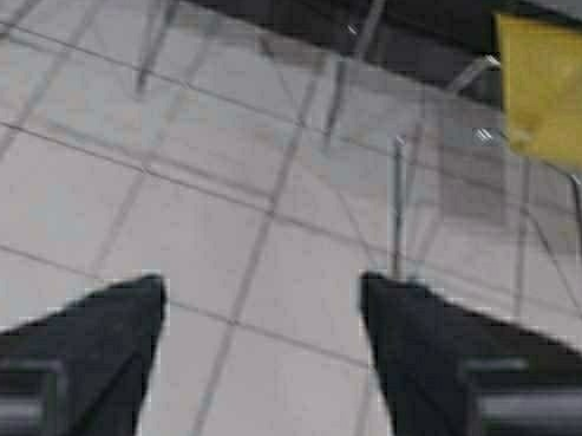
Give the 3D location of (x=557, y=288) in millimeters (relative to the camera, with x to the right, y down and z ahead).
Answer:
(583, 155, 1723)

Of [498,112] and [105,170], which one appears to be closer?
[105,170]

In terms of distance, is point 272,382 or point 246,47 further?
point 246,47

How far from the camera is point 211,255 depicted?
61.70 inches

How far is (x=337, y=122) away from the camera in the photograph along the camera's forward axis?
182.8cm

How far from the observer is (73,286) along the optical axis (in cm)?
146.6

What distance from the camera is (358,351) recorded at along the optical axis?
4.981ft

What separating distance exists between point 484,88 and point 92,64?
968 millimetres

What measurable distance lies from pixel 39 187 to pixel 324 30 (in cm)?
82.8

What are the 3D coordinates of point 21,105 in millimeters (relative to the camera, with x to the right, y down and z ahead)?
(-572, -239, 1676)

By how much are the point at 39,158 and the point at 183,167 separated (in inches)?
11.53

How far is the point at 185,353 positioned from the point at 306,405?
242mm

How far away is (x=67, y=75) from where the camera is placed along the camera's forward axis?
5.712ft

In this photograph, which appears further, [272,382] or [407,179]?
[407,179]

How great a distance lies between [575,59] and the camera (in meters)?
1.509

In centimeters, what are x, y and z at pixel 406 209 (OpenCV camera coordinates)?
(25.4, -1.8, 173.8)

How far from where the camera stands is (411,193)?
1769mm

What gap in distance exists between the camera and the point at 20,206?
1538 mm

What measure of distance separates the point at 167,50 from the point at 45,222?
533mm

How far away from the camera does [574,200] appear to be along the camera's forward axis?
74.33 inches

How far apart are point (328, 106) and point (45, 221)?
0.707 metres
